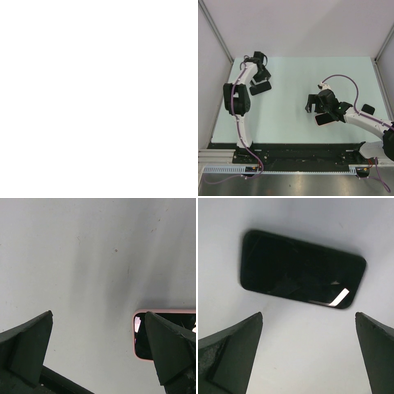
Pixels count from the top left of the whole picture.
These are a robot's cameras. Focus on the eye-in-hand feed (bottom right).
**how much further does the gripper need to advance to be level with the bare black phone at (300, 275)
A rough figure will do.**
I'd say 0.07m.

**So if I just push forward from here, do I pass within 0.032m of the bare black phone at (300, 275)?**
yes

